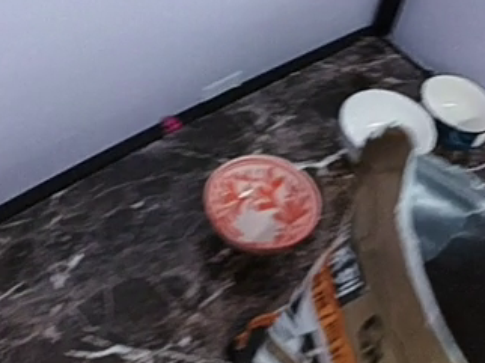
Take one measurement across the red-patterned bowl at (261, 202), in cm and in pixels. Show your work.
Real size ≈ 11.7 cm
Opposite edges: (205, 204), (321, 204)
Size in the image = 321 − 205 = 116 px
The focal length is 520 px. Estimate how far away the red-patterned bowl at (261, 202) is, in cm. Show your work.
Depth = focal length × real size ÷ size in the image = 520 × 11.7 ÷ 116 = 52.4 cm
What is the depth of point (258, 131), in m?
0.655
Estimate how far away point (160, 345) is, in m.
0.456
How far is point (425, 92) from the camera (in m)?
0.672
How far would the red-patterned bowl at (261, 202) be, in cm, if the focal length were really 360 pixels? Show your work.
Depth = focal length × real size ÷ size in the image = 360 × 11.7 ÷ 116 = 36.3 cm
